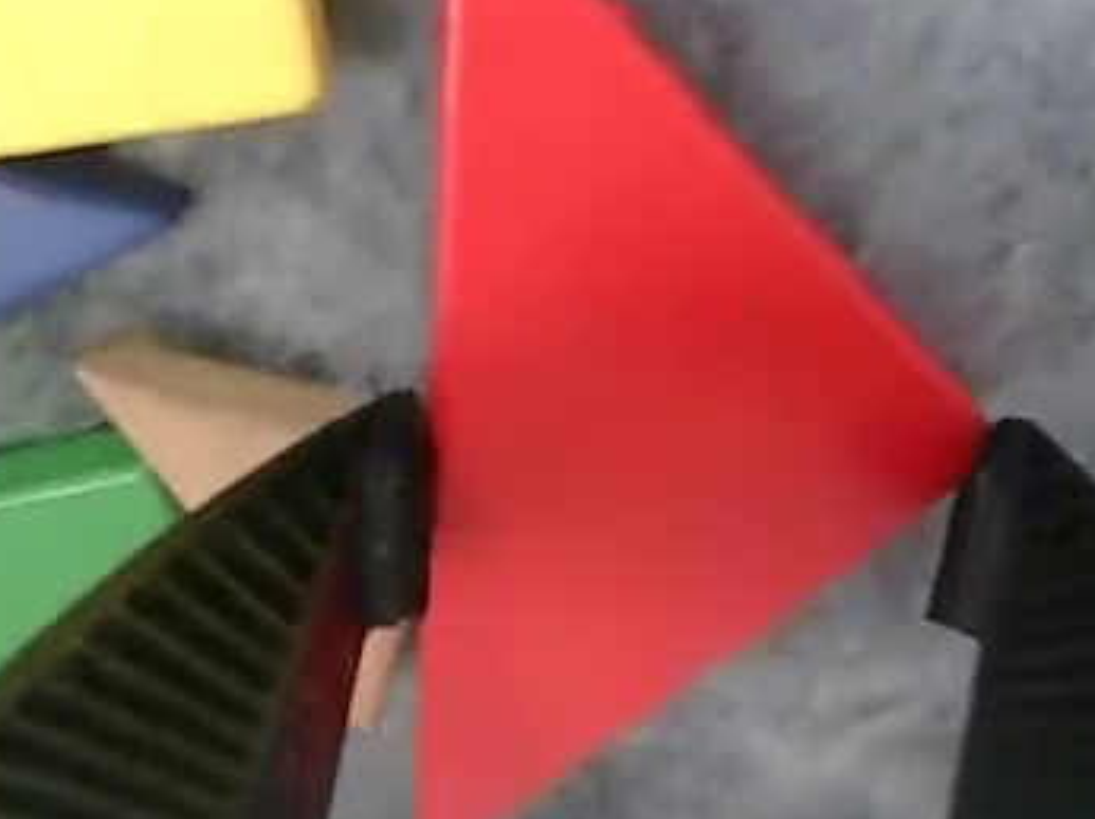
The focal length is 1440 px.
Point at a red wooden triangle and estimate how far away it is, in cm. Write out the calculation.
Pixel: (687, 411)
Endpoints: (436, 353), (946, 371)
Span in pixels = sqrt((946 - 436)**2 + (371 - 353)**2) = 510 px
Actual span ~ 4.1 cm
Depth = focal length * actual span / span in pixels = 1440 * 4.1 / 510 = 11.6 cm
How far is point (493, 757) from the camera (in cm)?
13.7
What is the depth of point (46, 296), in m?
0.133
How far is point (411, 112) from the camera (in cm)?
12.1
